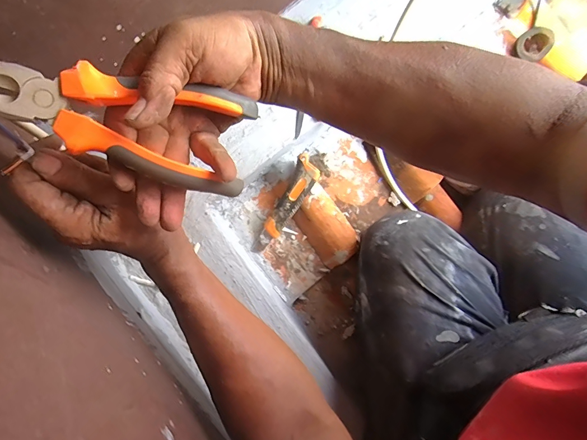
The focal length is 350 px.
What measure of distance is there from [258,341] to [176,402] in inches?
3.71

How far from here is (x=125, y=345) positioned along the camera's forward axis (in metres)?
0.306

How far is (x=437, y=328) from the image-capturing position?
0.437 metres

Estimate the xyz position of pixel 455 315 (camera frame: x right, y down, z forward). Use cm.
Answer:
(19.5, 11.6, 43.7)

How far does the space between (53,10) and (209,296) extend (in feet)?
0.876

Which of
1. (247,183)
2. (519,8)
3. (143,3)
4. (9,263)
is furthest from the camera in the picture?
(519,8)

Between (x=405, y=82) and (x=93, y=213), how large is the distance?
260 mm

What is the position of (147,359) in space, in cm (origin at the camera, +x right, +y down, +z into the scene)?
(-14.3, 13.6, 33.2)

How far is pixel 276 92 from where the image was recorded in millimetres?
289

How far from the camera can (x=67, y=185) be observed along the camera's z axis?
0.258m

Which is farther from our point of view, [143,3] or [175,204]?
[143,3]

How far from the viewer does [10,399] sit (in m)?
0.159

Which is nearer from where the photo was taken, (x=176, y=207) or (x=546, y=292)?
(x=176, y=207)

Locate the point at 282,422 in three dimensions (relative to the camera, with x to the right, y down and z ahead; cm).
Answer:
(-1.1, 18.4, 31.6)

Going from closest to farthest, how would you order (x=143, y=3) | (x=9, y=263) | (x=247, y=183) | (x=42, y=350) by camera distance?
1. (x=42, y=350)
2. (x=9, y=263)
3. (x=143, y=3)
4. (x=247, y=183)

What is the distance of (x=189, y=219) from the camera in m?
0.470

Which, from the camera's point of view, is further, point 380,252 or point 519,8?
point 519,8

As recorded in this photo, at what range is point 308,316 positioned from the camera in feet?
1.902

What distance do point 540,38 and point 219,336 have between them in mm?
760

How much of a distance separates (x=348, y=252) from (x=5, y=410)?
45.6cm

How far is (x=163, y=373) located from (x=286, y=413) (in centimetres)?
12.8

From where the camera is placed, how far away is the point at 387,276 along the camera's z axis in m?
0.461

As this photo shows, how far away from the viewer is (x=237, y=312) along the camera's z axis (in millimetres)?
345
